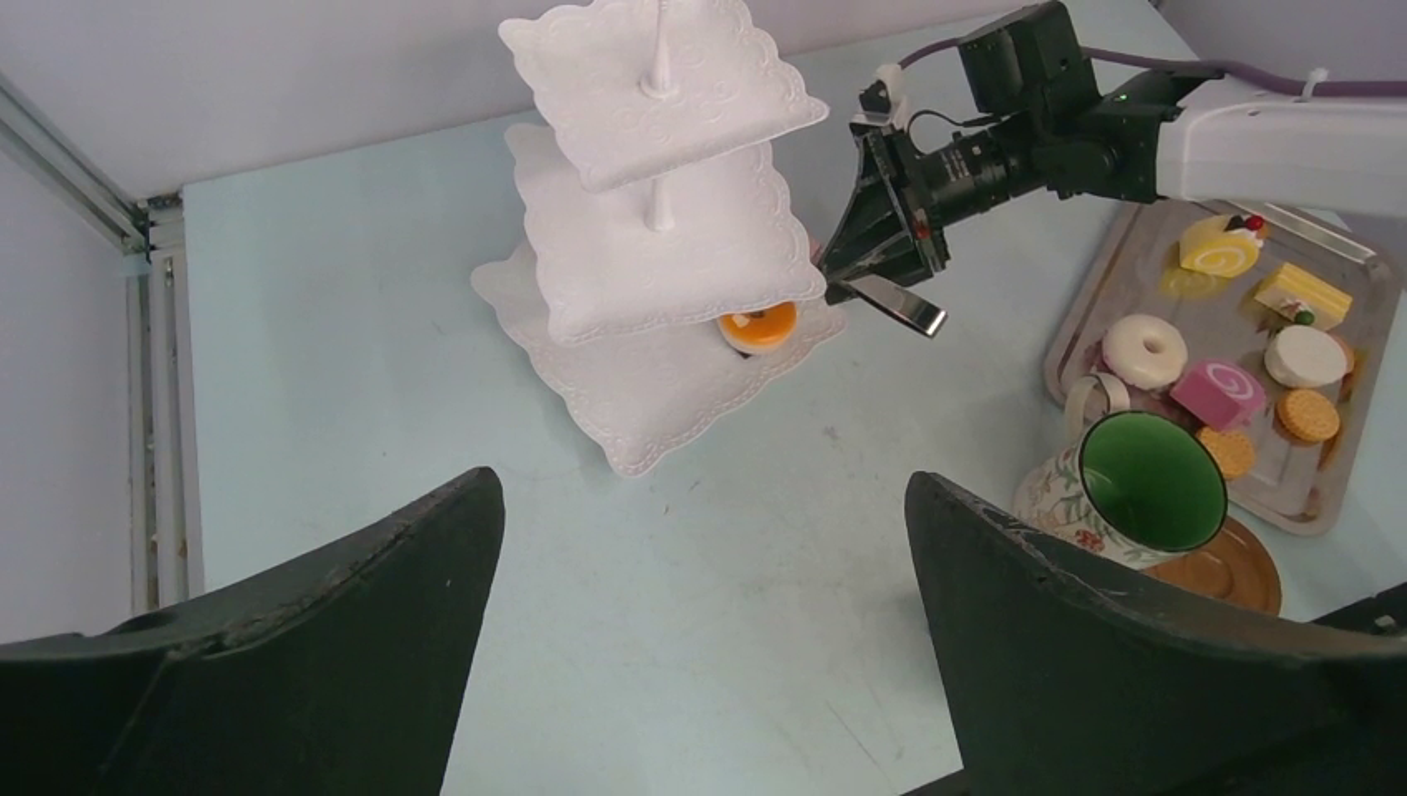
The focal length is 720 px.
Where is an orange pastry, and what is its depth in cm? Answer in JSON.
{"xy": [759, 330], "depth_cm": 60.1}
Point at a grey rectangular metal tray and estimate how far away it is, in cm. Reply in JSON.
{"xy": [1291, 488], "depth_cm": 60.0}
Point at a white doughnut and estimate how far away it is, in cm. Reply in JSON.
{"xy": [1145, 349], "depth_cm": 61.8}
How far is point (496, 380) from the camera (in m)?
0.609
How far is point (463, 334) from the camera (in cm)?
62.6
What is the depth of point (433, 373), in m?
0.610
